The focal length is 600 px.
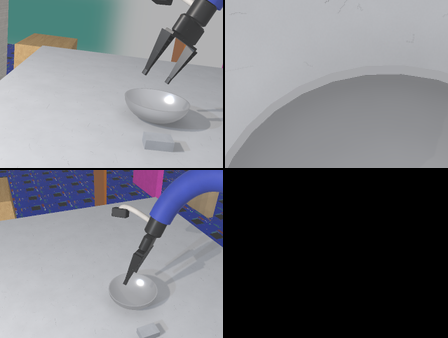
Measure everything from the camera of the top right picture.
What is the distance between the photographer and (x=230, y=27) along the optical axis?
26.8cm

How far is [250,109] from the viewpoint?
265 millimetres

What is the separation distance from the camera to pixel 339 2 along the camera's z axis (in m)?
0.25

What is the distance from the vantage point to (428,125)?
0.753ft

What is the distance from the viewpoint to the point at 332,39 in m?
0.25
